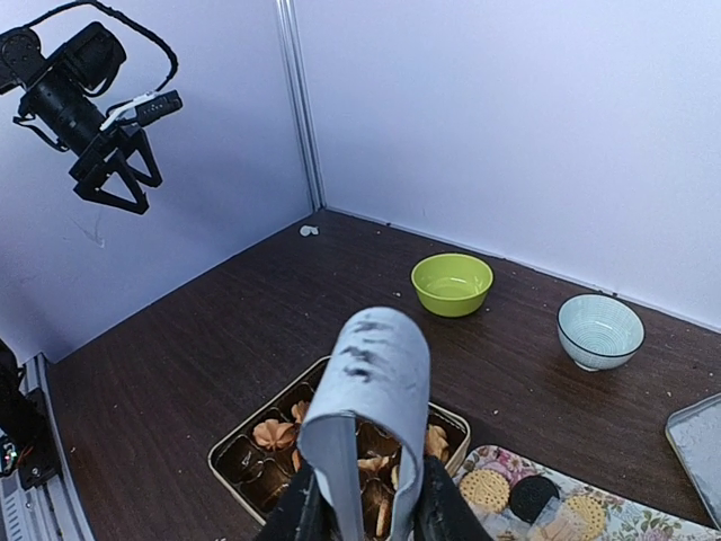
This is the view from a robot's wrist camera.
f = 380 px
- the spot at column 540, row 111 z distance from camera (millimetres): 493
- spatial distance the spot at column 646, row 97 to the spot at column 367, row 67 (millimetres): 491
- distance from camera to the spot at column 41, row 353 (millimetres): 528
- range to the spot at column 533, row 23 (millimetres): 431
